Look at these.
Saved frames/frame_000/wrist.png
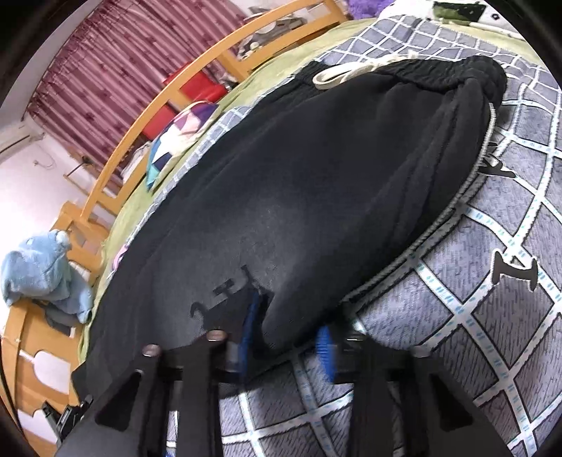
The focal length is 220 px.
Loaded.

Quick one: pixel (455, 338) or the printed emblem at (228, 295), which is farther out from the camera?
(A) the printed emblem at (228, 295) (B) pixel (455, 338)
A
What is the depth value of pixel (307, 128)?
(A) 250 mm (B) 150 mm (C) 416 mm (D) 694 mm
B
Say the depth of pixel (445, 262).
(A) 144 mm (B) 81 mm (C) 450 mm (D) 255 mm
B
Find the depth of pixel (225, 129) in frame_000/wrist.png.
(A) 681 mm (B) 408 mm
B
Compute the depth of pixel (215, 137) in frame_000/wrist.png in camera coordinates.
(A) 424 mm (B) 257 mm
A
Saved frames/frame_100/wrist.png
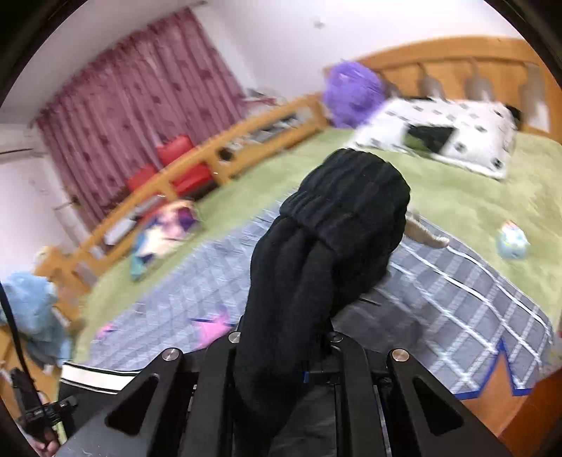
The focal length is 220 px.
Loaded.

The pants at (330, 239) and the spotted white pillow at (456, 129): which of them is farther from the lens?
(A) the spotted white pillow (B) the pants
A
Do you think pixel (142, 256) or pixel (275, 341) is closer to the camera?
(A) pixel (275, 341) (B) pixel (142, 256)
A
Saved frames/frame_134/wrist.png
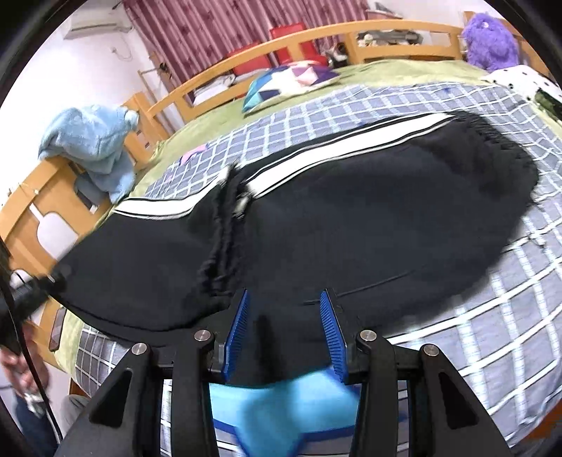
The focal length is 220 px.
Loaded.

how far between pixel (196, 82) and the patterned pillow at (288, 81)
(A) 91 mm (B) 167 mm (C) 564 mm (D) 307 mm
C
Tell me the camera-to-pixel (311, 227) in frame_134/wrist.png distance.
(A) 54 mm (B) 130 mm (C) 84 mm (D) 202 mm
D
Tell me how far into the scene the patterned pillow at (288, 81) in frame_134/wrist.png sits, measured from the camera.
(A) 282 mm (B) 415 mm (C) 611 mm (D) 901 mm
C
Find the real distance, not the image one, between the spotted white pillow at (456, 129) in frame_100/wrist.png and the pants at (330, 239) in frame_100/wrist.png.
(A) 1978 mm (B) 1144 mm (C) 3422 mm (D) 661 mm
D
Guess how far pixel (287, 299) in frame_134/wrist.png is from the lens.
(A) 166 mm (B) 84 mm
A
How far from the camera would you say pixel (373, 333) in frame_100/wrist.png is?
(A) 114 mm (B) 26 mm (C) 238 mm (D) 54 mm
C
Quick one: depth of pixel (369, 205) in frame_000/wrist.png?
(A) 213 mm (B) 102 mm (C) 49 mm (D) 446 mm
B
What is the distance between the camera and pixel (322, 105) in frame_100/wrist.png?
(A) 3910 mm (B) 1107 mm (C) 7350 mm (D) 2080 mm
B
